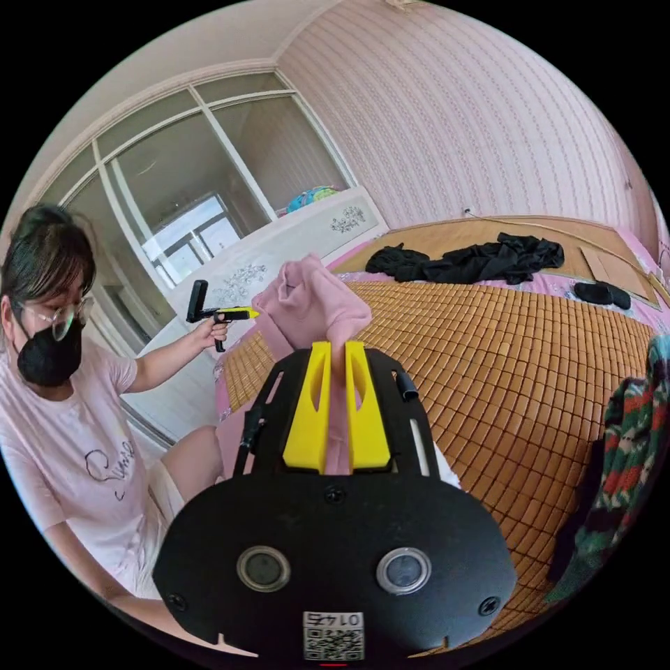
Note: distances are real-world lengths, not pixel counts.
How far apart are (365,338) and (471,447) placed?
0.422 metres

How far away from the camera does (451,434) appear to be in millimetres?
287

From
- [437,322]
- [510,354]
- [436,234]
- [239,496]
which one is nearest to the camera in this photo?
[239,496]

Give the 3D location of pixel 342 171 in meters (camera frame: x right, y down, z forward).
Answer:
(0.056, -1.606, 1.436)

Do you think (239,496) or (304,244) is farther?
(304,244)

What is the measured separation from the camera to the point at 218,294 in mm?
1137

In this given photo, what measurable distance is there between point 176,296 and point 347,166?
1.801 m

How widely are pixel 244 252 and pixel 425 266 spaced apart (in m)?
1.113

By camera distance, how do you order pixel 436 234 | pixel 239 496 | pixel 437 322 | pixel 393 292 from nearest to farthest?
pixel 239 496 → pixel 437 322 → pixel 393 292 → pixel 436 234

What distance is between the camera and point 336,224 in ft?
4.684

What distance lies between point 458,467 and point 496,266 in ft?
2.031

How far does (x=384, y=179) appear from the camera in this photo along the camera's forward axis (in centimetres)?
132.5

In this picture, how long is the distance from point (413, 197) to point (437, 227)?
424 mm

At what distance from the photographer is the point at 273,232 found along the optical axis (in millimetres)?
1218

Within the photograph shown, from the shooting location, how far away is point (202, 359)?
126.3 cm

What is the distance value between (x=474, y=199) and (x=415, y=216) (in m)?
0.540

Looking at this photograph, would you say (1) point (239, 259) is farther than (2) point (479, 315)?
Yes

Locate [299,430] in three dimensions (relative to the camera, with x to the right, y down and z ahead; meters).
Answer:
(-0.014, 0.032, 0.068)

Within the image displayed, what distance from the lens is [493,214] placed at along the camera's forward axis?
94.2 cm

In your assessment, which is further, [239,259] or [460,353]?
[239,259]

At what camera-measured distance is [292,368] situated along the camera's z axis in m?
0.095

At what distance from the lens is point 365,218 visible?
1.542 m

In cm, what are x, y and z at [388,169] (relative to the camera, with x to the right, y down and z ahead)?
(43.5, -143.8, 123.3)
